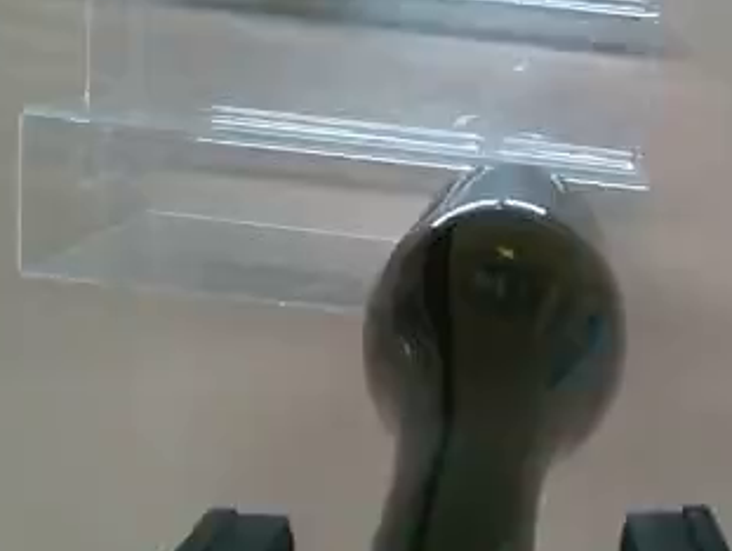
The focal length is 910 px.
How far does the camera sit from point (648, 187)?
1.752ft

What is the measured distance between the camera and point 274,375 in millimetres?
606

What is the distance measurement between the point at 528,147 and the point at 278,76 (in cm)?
15.6

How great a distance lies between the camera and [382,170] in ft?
1.848

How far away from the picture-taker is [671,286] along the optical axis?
54.5 centimetres

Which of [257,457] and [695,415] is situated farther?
[257,457]

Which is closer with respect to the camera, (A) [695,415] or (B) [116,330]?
(A) [695,415]

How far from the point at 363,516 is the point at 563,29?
0.340m

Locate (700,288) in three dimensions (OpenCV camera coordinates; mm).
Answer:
(207, 8, 542)

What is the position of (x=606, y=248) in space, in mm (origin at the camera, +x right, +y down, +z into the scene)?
(148, -17, 547)

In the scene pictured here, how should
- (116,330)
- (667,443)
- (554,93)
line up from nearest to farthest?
(554,93), (667,443), (116,330)

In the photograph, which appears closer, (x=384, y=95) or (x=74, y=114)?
(x=384, y=95)

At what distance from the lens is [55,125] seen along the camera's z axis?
0.596 metres

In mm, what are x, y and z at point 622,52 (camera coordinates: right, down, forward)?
(152, -132, 520)

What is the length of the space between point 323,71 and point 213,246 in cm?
13.0

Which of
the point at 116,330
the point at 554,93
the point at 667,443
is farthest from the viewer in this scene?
the point at 116,330

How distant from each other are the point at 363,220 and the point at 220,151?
9.7 centimetres

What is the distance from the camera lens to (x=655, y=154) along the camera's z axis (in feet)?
1.736

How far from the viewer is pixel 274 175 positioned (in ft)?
1.891

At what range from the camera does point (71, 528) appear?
657 millimetres

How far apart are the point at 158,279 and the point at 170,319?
0.027 m

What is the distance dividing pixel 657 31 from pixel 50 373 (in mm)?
442

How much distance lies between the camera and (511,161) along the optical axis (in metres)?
0.545
